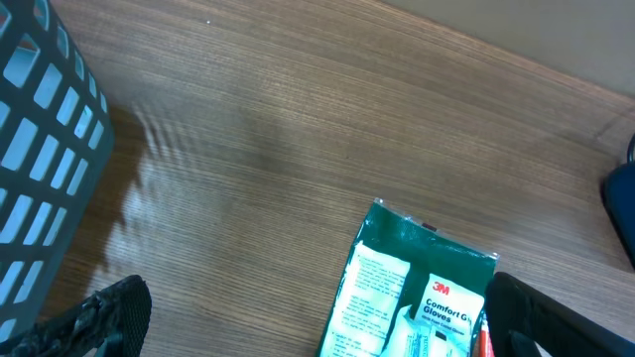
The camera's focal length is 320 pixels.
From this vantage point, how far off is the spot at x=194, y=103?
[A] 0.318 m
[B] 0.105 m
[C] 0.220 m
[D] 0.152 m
A

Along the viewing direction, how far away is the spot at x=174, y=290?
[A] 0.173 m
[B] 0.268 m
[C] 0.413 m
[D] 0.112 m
B

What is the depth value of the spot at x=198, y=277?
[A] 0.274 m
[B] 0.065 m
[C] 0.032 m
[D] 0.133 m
A

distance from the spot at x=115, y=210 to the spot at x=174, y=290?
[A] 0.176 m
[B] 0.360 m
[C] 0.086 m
C

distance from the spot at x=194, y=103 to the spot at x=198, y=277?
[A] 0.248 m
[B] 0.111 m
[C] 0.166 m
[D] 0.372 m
C

